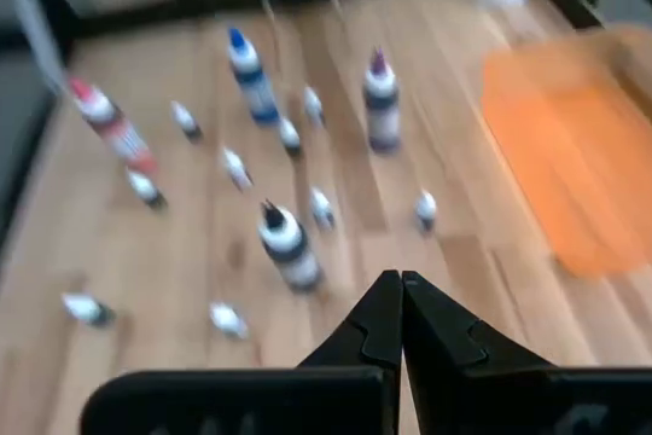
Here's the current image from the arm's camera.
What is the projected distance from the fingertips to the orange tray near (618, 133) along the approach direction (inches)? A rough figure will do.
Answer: 13 in
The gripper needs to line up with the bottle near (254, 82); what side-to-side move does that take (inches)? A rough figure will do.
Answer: 5 in to the left
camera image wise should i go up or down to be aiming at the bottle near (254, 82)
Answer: up
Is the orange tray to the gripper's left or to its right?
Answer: right
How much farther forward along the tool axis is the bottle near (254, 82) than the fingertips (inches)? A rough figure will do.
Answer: 14 in
